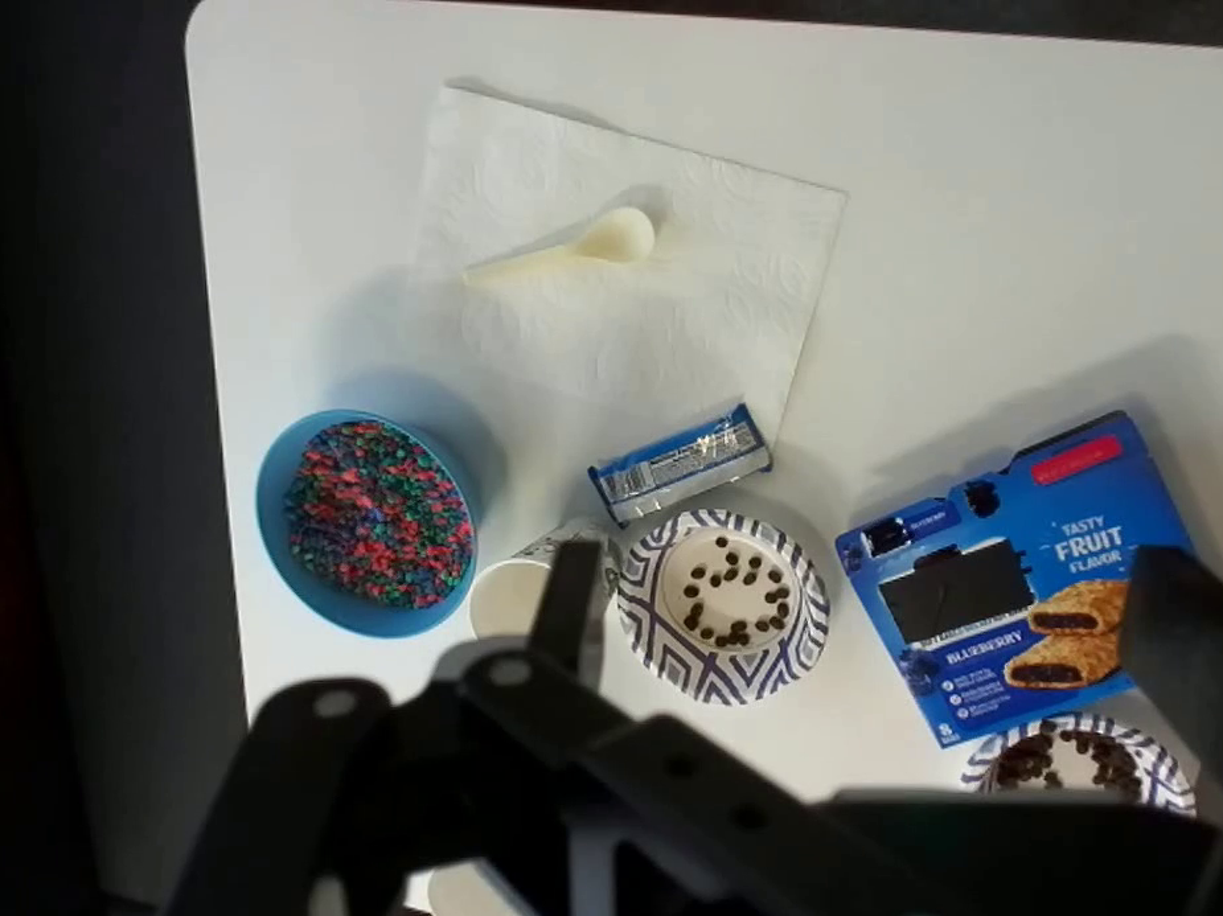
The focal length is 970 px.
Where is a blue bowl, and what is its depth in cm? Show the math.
Location: (282, 529)
Edge pixels: (363, 634), (370, 412)
Size in pixels = √((370 − 363)² + (634 − 412)²) = 222 px
True size ≈ 17.5 cm
Depth = focal length × true size ÷ size in pixels = 970 × 17.5 ÷ 222 = 76.5 cm
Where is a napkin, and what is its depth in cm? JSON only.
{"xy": [751, 311], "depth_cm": 63.8}
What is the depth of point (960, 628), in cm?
62.2
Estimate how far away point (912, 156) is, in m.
0.58
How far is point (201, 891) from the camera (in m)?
0.08
